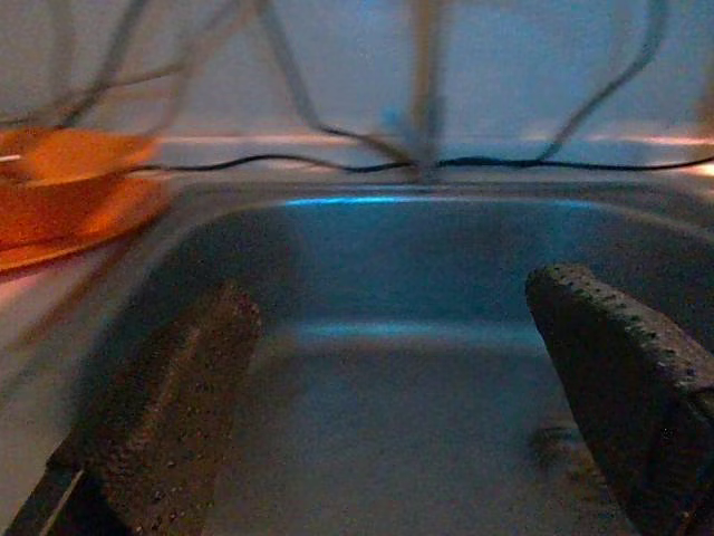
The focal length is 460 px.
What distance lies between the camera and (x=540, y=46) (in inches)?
17.69

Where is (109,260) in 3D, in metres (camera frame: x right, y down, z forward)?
(-0.170, -0.003, 0.306)

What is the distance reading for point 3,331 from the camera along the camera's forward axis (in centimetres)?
23.0

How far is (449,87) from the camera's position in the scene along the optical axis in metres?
0.47

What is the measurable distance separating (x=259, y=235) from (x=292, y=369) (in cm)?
13.6

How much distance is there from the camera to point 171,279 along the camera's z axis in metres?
0.32

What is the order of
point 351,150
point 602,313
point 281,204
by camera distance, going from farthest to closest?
point 351,150 → point 281,204 → point 602,313

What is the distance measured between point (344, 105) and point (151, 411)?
1.449 ft

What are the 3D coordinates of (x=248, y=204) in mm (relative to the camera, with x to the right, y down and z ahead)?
(-101, -55, 411)

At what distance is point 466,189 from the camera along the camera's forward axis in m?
0.45

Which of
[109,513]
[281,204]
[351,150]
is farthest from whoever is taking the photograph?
[351,150]

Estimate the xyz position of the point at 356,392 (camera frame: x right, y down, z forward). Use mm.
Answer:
(-3, 119, 423)

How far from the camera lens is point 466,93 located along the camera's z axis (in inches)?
18.48

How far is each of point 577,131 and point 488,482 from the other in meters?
0.38

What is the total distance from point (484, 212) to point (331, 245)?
0.15 metres

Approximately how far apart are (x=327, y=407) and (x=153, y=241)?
204 mm

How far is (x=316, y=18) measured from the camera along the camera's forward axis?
1.389ft

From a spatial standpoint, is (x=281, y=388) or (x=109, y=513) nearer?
(x=109, y=513)

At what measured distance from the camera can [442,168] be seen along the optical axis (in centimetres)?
49.5

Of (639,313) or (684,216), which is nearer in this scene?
(639,313)

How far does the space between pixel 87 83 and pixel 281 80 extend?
0.19 meters

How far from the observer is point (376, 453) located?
14.48 inches

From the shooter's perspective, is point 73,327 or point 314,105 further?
point 314,105
